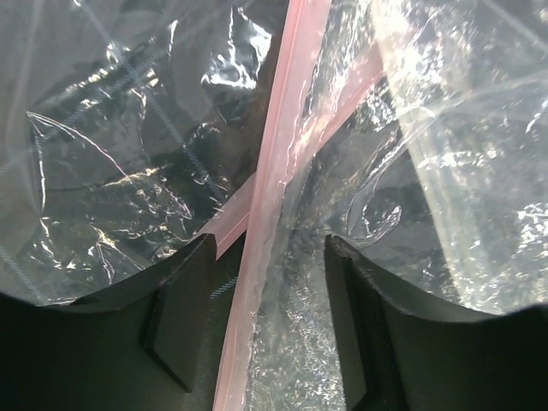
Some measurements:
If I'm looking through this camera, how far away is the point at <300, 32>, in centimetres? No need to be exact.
15 centimetres
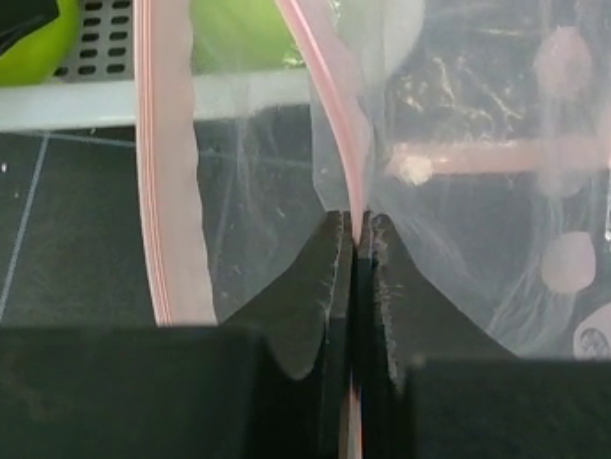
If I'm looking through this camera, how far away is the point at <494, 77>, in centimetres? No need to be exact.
34 centimetres
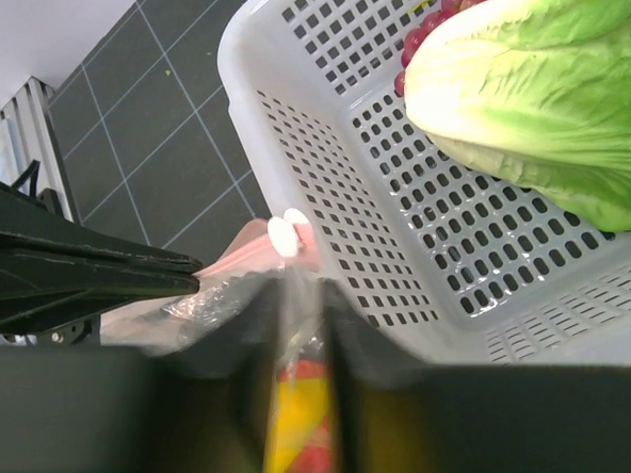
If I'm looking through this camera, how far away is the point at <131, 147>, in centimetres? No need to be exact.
44 centimetres
